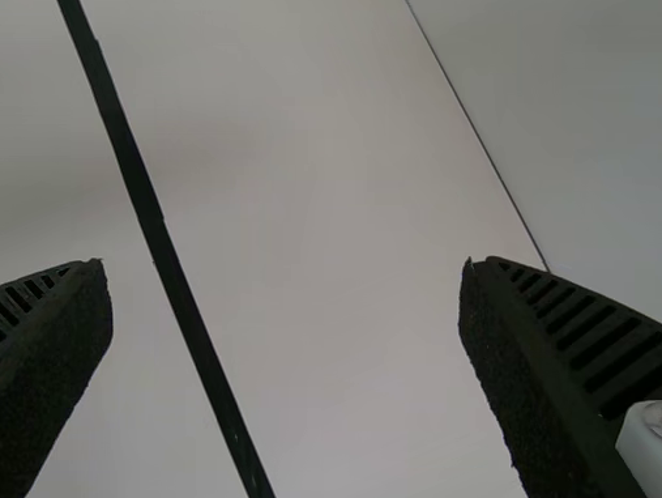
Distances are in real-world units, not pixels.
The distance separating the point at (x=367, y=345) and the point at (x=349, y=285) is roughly 52 millimetres.
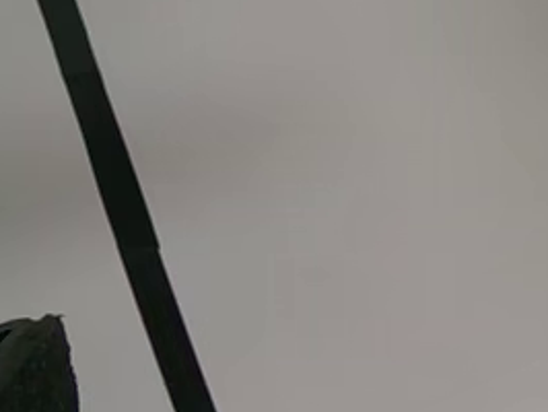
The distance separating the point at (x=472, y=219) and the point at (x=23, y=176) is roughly 236 millimetres.
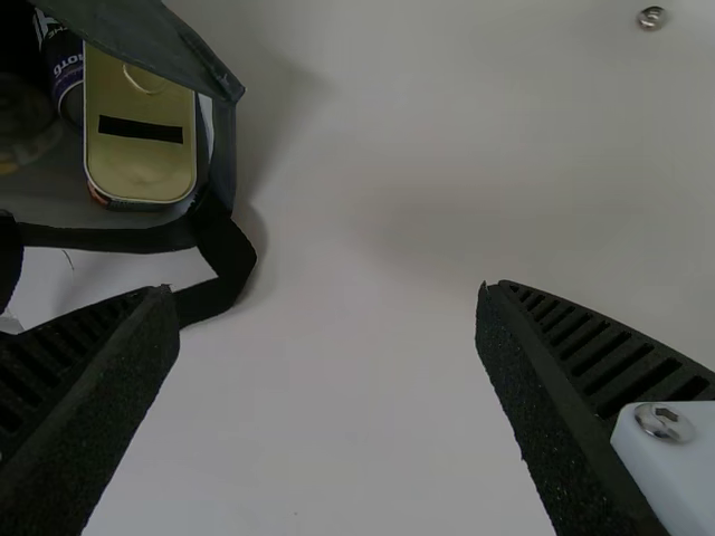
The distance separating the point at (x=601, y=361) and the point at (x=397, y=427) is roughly 143 millimetres.
